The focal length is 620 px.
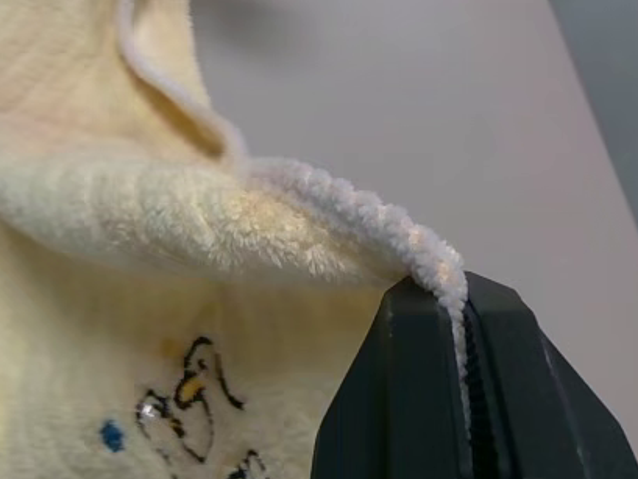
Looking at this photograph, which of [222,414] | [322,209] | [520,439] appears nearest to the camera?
[520,439]

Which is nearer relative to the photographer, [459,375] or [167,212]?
[459,375]

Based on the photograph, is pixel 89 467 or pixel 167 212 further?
pixel 89 467

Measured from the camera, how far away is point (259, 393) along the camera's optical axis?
0.400 ft

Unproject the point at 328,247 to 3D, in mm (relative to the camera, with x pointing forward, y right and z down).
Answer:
(92, 2, 1)

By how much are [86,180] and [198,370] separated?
50 mm

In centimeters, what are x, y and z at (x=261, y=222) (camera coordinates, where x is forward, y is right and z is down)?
(9.8, -0.9, -0.3)

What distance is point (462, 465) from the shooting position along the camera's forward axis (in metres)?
0.060

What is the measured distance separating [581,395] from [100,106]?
0.256m

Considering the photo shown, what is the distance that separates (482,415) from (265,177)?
0.175 feet

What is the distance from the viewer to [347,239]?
0.296ft

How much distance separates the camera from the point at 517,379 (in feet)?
0.222

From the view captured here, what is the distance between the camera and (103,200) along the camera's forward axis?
128mm

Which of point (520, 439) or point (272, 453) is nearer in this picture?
point (520, 439)

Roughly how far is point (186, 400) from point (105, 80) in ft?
0.613

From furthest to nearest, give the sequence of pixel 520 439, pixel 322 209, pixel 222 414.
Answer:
1. pixel 222 414
2. pixel 322 209
3. pixel 520 439

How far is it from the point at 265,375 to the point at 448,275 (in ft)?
0.167

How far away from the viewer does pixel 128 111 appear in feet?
0.932

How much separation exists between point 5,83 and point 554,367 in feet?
0.844

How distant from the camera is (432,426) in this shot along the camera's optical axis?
63 millimetres

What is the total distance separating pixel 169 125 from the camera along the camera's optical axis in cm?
29.0

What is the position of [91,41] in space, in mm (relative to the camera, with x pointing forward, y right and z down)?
(290, -104, -91)

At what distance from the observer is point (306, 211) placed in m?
0.094
